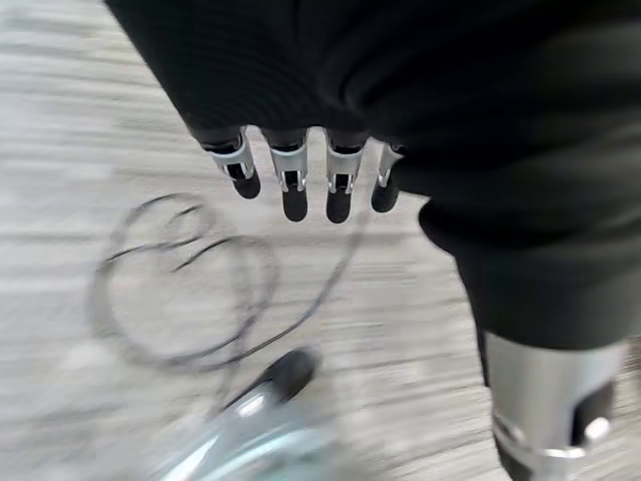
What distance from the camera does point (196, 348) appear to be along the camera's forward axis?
512mm

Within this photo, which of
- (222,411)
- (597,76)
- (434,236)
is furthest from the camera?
(222,411)

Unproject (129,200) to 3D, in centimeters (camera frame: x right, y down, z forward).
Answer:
(-34.4, -10.5, 54.4)

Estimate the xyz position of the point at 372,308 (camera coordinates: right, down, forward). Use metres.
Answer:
(0.089, 0.095, 0.624)

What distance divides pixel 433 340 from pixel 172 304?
1.633ft

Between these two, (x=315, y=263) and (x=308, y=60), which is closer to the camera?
(x=308, y=60)

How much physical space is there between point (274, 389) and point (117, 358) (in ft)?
0.810

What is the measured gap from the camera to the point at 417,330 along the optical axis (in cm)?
64.0

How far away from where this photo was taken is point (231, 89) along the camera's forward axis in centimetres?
7.3

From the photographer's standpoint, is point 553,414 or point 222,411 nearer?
point 553,414

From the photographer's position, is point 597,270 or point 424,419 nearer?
point 597,270

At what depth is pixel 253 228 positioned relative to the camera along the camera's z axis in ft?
1.959

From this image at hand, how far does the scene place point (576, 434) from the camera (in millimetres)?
78

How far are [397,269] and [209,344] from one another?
1.300 ft

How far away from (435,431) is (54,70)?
96.5cm

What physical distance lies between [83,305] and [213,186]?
0.940 ft

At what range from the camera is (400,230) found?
27.88 inches

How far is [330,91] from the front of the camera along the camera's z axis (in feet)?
0.218

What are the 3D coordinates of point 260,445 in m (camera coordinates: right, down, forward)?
(-0.104, 0.289, 0.492)

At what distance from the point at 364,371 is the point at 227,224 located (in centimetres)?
37.2

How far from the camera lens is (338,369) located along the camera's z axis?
0.565 metres

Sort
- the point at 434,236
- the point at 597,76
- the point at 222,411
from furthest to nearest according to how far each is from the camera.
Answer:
the point at 222,411
the point at 434,236
the point at 597,76

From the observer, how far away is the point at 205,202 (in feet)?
1.911
